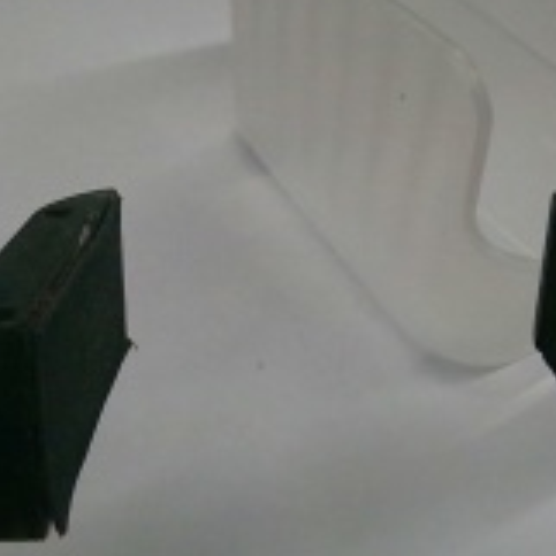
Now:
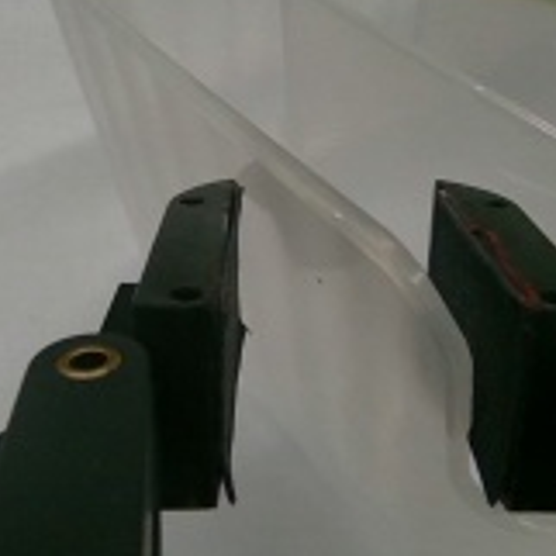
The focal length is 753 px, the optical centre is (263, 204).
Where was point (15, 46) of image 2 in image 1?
out of view
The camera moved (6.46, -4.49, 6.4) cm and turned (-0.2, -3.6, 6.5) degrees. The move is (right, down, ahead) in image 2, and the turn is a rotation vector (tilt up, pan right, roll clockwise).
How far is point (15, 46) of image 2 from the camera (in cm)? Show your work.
In image 1: out of view, so can't triangulate
Depth ≈ 28.8 cm
